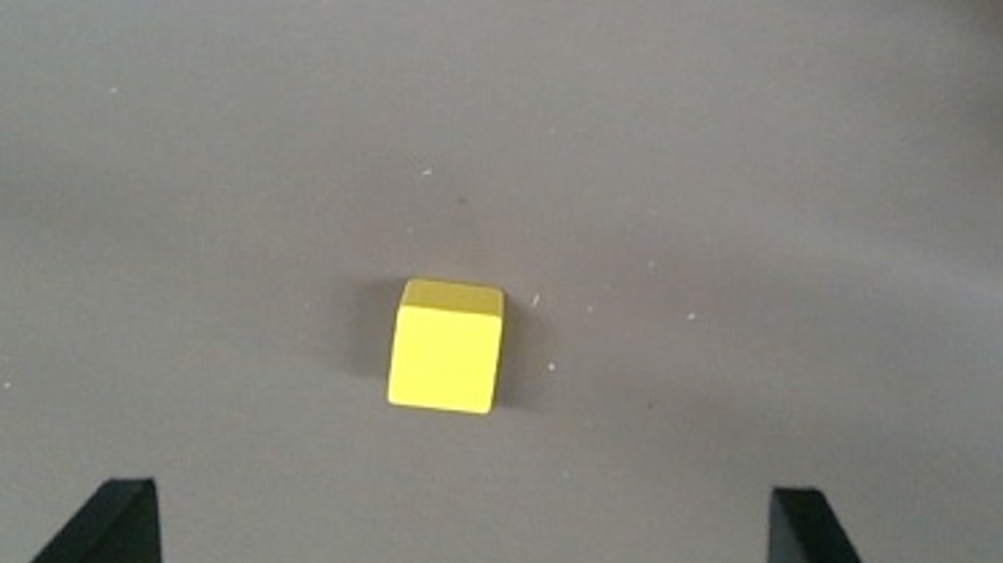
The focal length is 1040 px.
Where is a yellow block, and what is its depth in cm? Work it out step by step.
Location: (449, 320)
Endpoints: (439, 409), (453, 284)
Size in the image = √((453 − 439)² + (409 − 284)²) = 126 px
True size ≈ 6.1 cm
Depth = focal length × true size ÷ size in the image = 1040 × 6.1 ÷ 126 = 50.3 cm
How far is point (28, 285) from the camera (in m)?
0.542
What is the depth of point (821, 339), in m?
0.544
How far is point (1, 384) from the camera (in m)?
0.550
